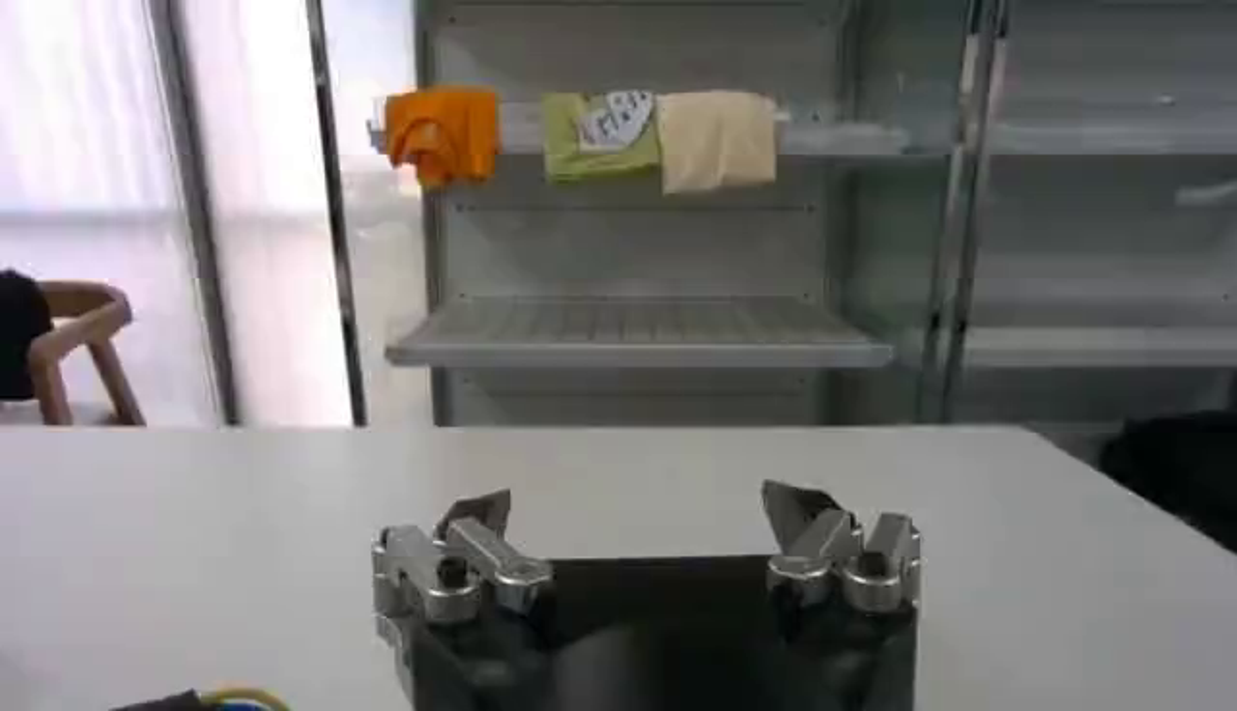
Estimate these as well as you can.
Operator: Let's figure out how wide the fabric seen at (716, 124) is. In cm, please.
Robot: approximately 18.6 centimeters
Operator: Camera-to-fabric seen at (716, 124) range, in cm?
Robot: approximately 103.6 centimeters
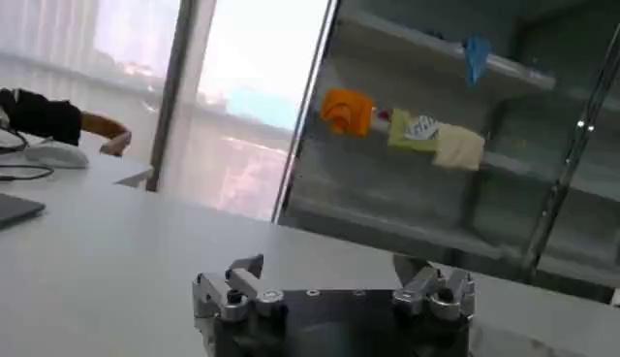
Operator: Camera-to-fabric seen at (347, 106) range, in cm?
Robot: approximately 113.7 centimeters
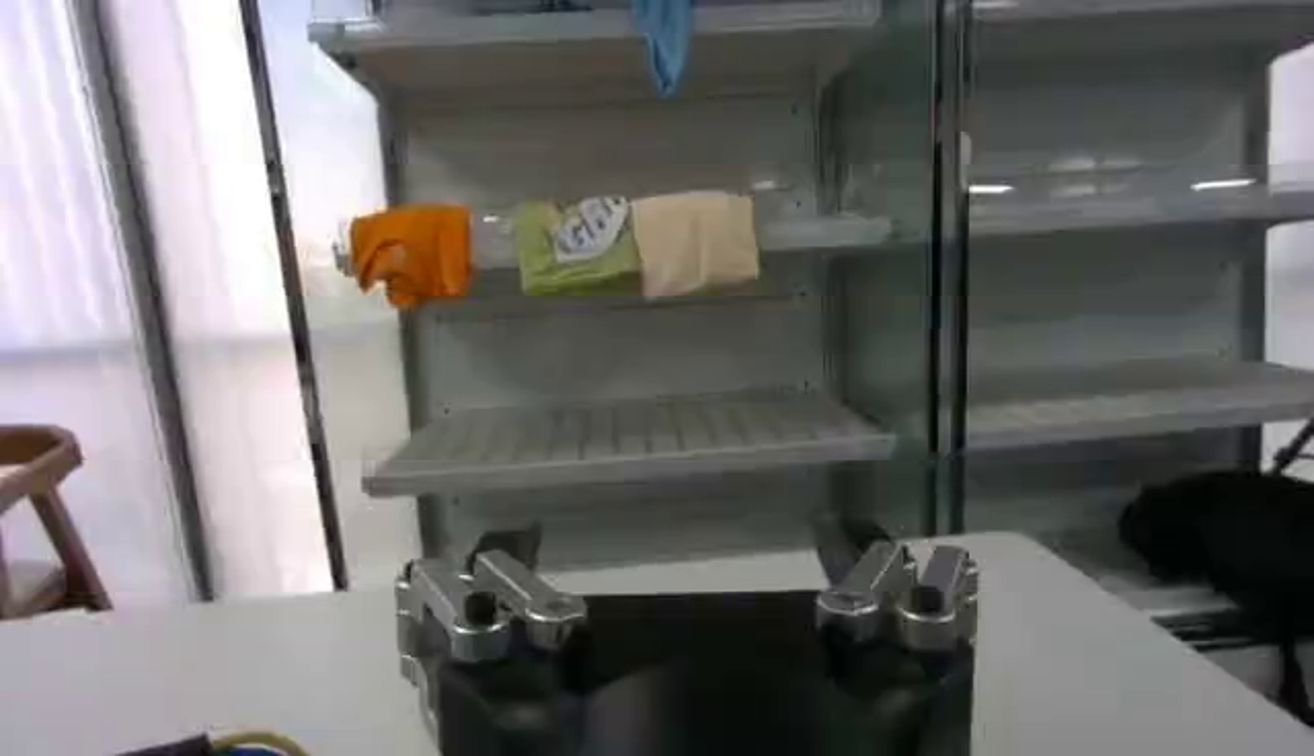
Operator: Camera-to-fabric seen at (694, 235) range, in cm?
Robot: approximately 108.3 centimeters
